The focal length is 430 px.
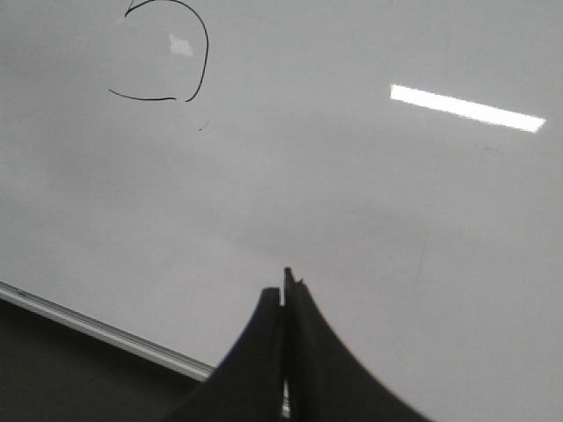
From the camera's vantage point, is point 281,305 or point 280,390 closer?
point 280,390

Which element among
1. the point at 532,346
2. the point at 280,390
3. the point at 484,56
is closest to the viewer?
the point at 280,390

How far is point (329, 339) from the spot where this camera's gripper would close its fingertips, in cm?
3.3

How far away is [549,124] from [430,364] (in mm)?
195

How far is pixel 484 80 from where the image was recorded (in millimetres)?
298

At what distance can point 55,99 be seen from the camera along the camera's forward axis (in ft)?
1.294

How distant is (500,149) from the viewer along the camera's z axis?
0.989 ft

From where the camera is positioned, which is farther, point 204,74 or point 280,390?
point 204,74

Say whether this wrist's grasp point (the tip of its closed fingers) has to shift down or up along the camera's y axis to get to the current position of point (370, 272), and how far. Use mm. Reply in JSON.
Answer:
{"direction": "down", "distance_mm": 24}

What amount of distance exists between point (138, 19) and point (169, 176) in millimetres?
131

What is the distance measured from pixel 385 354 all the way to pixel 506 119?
0.198 m

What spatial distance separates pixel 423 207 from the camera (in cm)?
32.2

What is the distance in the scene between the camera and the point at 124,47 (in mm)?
368

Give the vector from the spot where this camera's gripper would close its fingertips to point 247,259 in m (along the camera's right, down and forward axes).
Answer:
(-0.029, 0.018, 0.252)

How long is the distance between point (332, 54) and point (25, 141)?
0.296 metres

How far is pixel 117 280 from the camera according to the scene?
1.343 feet

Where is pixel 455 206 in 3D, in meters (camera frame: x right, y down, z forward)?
(0.128, 0.004, 0.316)

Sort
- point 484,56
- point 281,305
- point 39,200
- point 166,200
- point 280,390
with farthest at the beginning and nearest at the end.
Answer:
1. point 39,200
2. point 166,200
3. point 484,56
4. point 281,305
5. point 280,390

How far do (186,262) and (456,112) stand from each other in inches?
9.82

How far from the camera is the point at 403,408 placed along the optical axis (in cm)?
6.3

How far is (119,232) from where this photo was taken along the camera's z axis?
0.400 m

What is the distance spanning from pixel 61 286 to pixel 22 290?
1.96 inches

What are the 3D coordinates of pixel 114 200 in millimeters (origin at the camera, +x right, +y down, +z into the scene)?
(-149, 0, 396)

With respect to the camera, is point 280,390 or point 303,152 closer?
point 280,390

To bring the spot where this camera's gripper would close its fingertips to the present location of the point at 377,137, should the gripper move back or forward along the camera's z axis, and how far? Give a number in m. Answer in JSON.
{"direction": "forward", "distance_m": 0.206}

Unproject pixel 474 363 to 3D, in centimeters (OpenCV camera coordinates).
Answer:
(14.8, 12.3, 32.9)

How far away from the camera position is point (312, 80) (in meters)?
0.329
